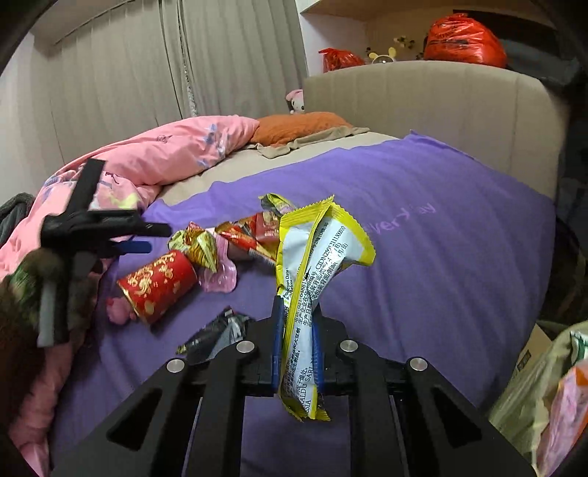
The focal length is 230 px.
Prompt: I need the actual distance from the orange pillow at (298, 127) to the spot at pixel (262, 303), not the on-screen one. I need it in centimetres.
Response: Approximately 74.5 centimetres

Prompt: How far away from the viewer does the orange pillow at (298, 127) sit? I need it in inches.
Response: Approximately 30.3 inches

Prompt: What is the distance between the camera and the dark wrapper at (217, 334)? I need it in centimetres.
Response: Approximately 18.6 centimetres

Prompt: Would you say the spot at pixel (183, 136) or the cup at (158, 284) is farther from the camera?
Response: The spot at pixel (183, 136)

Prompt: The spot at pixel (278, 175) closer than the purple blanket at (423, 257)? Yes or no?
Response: No

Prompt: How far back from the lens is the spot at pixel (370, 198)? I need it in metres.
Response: Approximately 0.364 metres

